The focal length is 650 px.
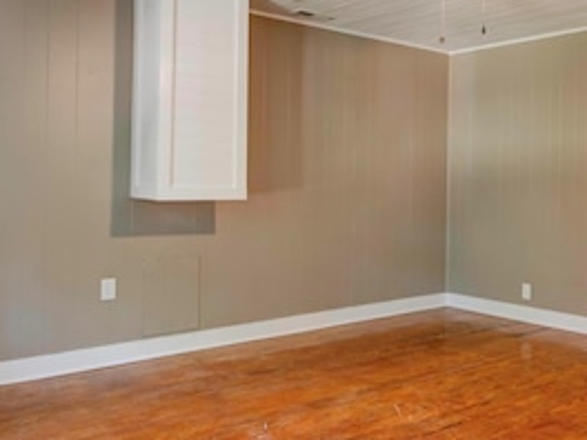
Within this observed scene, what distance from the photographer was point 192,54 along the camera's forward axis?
4331 mm

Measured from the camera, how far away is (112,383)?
423cm

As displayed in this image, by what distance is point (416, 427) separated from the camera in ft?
10.5

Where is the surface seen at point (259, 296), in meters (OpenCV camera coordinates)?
(-0.21, 0.57, 5.17)

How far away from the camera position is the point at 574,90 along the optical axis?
4874 mm

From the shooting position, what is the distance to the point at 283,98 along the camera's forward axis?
205 inches

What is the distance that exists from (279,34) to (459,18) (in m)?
1.41

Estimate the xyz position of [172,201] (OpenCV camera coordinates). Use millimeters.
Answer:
(-736, -136, 4525)

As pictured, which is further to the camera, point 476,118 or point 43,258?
point 476,118

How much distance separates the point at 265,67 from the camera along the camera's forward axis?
16.7 ft

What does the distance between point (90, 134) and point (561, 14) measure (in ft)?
11.0

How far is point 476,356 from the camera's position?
4396 mm

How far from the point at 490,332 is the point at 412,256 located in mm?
1145

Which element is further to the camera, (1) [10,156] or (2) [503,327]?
(2) [503,327]

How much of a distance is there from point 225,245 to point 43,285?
1.18 meters

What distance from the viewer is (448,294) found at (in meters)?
6.18

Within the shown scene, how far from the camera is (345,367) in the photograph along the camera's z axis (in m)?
4.31

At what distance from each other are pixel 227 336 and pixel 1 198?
173 cm

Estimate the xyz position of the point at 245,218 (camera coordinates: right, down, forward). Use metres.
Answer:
(-0.31, -0.02, 5.10)

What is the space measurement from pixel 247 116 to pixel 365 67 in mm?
1307

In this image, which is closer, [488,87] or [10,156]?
[10,156]
